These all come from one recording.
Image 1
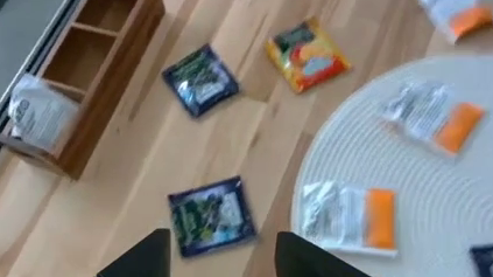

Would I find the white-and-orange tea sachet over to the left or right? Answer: right
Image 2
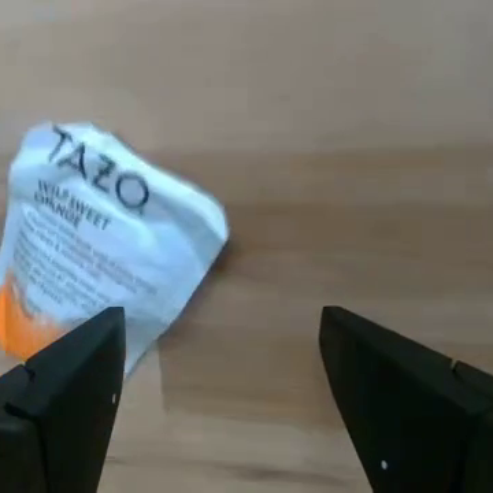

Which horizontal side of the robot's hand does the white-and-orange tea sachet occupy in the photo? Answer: left
